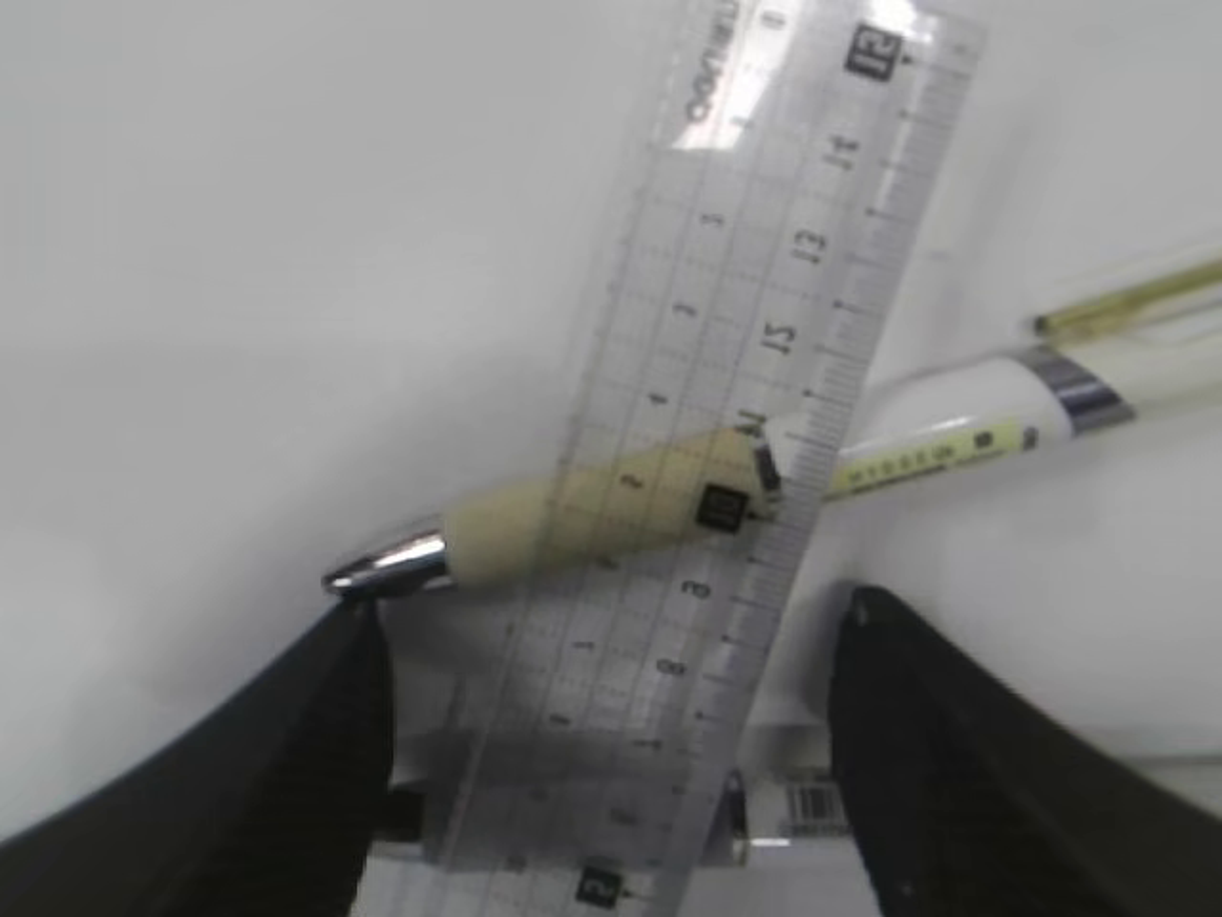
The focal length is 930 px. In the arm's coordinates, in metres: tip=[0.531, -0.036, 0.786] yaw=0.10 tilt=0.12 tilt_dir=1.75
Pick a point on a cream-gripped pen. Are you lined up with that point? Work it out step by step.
Cream-gripped pen: pixel (573, 522)
Where the gripper would land: (606, 619)
Gap right in the picture ≈ -0.003 m
Gap up in the picture ≈ 0.017 m
Picture right, in the arm's axes = (cos(yaw), sin(yaw)) = (cos(0.10), sin(0.10)) = (0.995, 0.100)
Picture up, in the arm's axes = (-sin(yaw), cos(yaw)) = (-0.100, 0.995)
Move = gap right · picture right + gap up · picture up = -0.003 · (0.995, 0.100) + 0.017 · (-0.100, 0.995) = (-0.005, 0.017) m
Target = tip + move = (0.531, -0.036) + (-0.005, 0.017) = (0.526, -0.019) m
Distance to move = √((-0.005)² + 0.017²) = 0.018 m
Lined up (within 0.02 m)? 0.018 < 0.02, so yes
